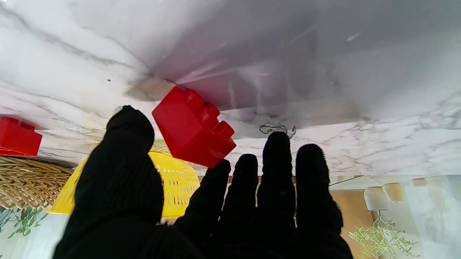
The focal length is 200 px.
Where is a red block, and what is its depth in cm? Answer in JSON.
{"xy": [199, 141], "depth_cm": 9.0}
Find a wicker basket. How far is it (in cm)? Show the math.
Location: (32, 179)
Opposite edges: (36, 161), (36, 207)
Apparent size = 207 - 161 = 46 px
Physical size ~ 6.9 cm
Distance from the camera = focal length * physical size / apparent size = 200 * 6.9 / 46 = 30.0 cm
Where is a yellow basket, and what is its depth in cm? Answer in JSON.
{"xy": [180, 179], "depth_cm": 22.9}
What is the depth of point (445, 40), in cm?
6.4
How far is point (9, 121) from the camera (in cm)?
14.0
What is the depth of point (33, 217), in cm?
77.5
